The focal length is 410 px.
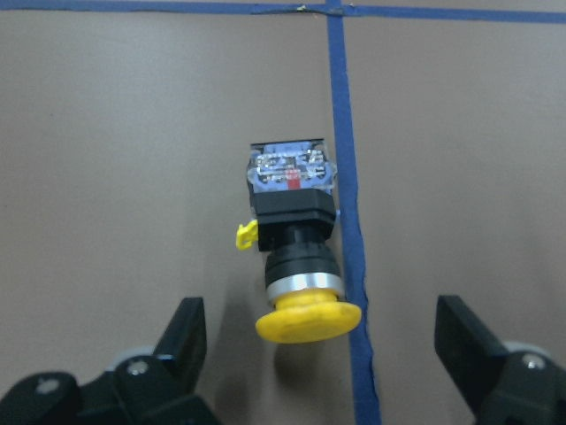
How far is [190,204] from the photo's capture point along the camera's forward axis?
193 mm

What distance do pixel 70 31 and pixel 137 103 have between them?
0.072 metres

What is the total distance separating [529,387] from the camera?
9.1cm

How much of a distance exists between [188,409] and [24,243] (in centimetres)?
14.0

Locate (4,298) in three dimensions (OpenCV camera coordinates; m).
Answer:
(-0.116, 0.035, 0.170)

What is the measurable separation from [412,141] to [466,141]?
0.029 meters

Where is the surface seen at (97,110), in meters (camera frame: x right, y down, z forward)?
(-0.099, -0.055, 0.217)

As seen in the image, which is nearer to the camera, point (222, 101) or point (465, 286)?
point (465, 286)

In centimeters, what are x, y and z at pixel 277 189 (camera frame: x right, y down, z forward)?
(-0.3, -1.0, 16.5)

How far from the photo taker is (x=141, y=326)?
167mm

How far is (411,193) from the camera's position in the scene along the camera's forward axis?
20.1cm

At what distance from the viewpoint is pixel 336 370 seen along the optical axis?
0.531 ft

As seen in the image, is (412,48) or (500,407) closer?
(500,407)

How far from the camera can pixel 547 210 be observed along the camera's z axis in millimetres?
200

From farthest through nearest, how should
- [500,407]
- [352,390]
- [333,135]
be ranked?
[333,135] > [352,390] > [500,407]

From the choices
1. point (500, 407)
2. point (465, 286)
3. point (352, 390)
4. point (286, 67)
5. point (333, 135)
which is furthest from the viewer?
point (286, 67)

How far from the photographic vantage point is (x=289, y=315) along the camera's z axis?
0.139 metres

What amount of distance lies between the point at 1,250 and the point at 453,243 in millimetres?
202

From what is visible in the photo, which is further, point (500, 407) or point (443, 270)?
point (443, 270)

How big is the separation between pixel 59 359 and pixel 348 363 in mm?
113

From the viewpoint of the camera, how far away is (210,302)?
173mm

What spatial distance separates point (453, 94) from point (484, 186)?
6.1 cm

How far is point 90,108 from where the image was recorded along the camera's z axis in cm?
21.7
